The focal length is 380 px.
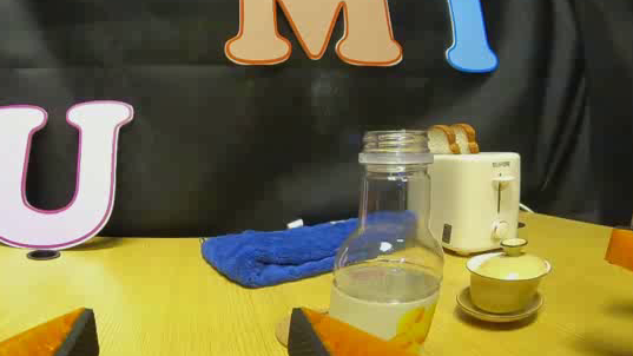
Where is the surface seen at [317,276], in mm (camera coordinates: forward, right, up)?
(465, 7, -140)

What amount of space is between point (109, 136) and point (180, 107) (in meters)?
0.137

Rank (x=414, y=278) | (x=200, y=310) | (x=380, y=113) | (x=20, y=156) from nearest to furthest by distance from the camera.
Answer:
(x=414, y=278)
(x=200, y=310)
(x=20, y=156)
(x=380, y=113)

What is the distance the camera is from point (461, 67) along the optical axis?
0.782 metres

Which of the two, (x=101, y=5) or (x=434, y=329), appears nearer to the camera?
(x=434, y=329)

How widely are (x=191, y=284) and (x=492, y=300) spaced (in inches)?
12.99

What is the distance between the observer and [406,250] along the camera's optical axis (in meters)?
0.191

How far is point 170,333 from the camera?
28.8 cm

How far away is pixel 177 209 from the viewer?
63.1 centimetres

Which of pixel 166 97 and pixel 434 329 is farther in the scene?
pixel 166 97

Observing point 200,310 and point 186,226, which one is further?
point 186,226

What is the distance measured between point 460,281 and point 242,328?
0.899 ft

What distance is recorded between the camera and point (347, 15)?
26.07 inches

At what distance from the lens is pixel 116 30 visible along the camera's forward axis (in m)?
0.534

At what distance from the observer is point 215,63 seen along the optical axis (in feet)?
1.971

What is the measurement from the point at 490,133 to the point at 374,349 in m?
0.828

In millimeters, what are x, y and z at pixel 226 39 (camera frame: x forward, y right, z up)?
(596, -143, 271)

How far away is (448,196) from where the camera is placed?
1.852 feet

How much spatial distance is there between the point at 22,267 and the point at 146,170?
28.8 cm

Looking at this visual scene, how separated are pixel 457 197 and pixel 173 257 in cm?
43.4

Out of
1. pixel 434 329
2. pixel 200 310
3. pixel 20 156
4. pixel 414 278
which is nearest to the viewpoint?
pixel 414 278

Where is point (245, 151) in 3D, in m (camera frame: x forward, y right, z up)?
(0.652, -0.123, 0.053)

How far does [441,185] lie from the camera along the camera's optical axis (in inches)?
23.16
